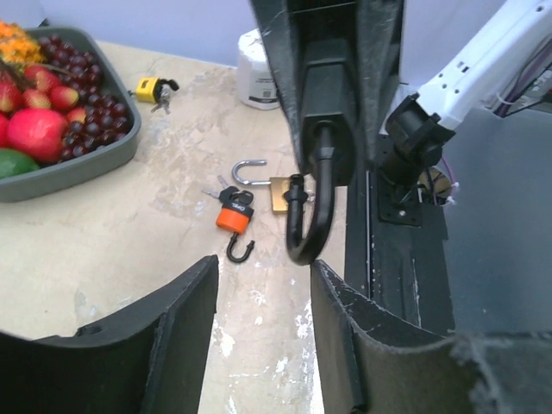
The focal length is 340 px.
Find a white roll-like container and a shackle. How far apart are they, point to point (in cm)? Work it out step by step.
White roll-like container: at (259, 73), depth ~ 58.6 cm
Shackle: at (315, 216), depth ~ 12.9 cm
Offset in the image plane ~ 24.6 cm
Depth offset = 58.6 - 12.9 = 45.7 cm
Straight-line distance = sqrt(offset in the image plane**2 + depth offset**2) = sqrt(24.6**2 + 45.7**2) = 51.9 cm
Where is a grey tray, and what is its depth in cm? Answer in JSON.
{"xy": [78, 168], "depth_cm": 46.3}
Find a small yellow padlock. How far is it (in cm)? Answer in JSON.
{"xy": [148, 88], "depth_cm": 60.8}
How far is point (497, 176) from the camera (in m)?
0.624
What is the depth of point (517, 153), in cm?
67.1
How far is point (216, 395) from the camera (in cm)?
37.0
